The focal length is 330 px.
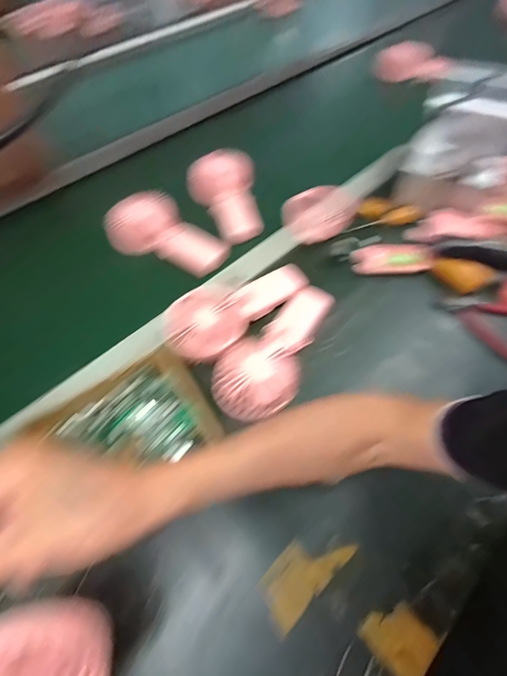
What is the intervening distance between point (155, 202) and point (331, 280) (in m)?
0.287

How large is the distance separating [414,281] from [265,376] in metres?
0.269

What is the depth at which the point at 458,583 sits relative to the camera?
0.301m

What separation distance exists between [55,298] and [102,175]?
0.950 ft

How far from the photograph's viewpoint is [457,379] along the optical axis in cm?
42.3

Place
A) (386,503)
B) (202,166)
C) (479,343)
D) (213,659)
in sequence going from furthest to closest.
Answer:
(202,166), (479,343), (386,503), (213,659)

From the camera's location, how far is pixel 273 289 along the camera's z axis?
428mm

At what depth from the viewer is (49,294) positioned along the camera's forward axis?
0.677 metres

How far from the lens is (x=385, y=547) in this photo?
326 mm

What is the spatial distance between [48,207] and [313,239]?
564 mm

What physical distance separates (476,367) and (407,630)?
29.9 cm

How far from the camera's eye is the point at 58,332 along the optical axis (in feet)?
2.204

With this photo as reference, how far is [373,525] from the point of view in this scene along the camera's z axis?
34.0 cm

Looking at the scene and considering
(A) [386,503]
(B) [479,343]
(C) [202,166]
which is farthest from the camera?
(C) [202,166]

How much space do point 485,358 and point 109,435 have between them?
46.5 centimetres

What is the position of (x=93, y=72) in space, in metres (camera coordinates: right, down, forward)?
(-0.372, -0.619, 0.763)

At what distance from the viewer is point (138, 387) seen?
365mm

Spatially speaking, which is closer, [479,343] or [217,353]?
[217,353]

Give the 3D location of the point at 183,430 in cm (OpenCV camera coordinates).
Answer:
(-7.2, 9.5, 33.8)

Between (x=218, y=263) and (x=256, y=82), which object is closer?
(x=218, y=263)

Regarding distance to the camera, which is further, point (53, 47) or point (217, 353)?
point (53, 47)

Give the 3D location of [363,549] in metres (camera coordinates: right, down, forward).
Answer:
(0.110, 0.211, 0.327)

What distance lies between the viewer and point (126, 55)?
0.838 metres
